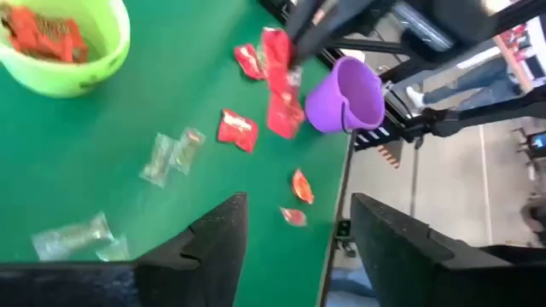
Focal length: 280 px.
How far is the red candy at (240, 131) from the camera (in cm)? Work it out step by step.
Physical span ≈ 7.9 cm
Edges: (220, 123), (256, 138)
Span in pixels = √((256 − 220)² + (138 − 123)²) = 39 px
Depth = focal length × physical span / span in pixels = 280 × 7.9 / 39 = 56.7 cm
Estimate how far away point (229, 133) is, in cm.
51.9
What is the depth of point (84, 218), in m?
0.361
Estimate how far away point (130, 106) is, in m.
0.432
